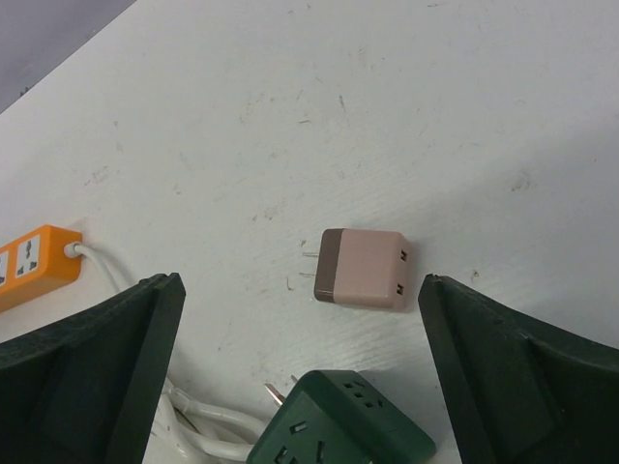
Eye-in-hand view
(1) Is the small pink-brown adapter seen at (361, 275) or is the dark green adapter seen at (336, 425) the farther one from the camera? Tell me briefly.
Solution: The small pink-brown adapter.
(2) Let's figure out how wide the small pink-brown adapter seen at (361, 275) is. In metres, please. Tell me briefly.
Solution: Just about 0.047 m.
